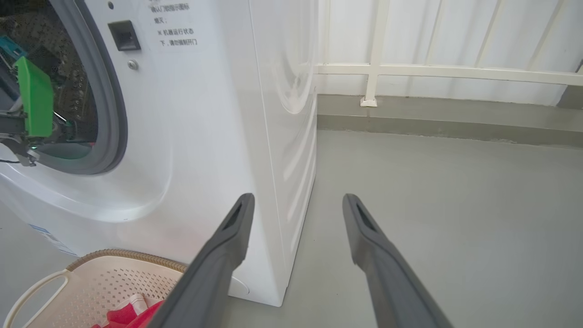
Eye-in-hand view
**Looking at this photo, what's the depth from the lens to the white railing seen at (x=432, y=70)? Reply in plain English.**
From the viewpoint of this photo, the white railing seen at (x=432, y=70) is 84.9 cm away.

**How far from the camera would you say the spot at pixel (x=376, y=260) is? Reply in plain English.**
Seen from the camera, the spot at pixel (x=376, y=260) lies at a depth of 6.8 cm.

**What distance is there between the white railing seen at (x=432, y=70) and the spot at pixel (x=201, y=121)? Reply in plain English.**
Measured point to point, the white railing seen at (x=432, y=70) and the spot at pixel (x=201, y=121) are 98.0 cm apart.

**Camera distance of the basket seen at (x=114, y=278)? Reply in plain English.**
The basket seen at (x=114, y=278) sits 39.7 cm from the camera.

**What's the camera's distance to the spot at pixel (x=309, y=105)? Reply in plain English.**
From the lens, the spot at pixel (x=309, y=105) is about 46.7 cm away.

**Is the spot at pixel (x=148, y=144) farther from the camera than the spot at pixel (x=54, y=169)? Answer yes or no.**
no

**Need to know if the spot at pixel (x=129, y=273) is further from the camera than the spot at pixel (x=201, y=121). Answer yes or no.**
yes

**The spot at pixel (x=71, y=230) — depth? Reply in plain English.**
Along the camera's viewing axis, the spot at pixel (x=71, y=230) is 40.2 cm out.

